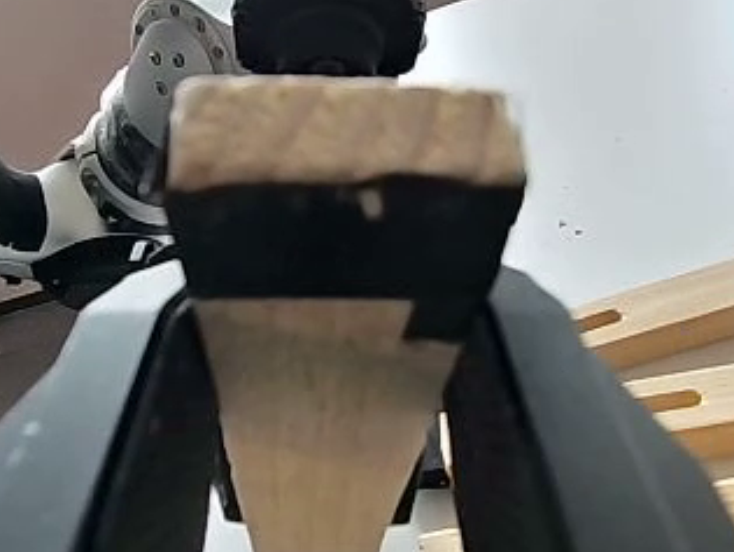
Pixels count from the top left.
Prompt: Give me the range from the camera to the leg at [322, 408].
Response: about 0.096m

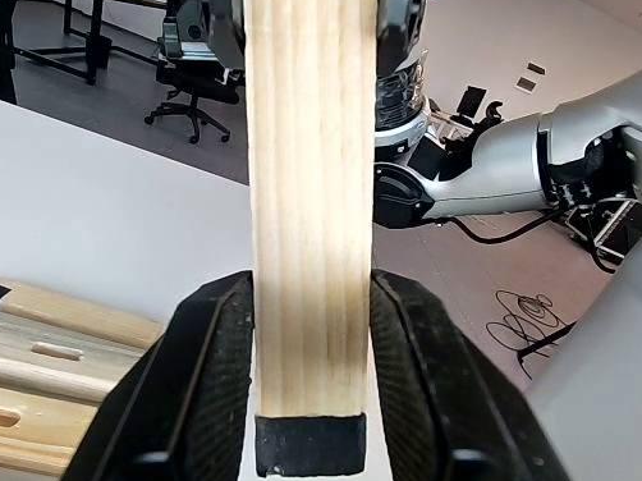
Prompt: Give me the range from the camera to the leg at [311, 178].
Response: about 0.095m

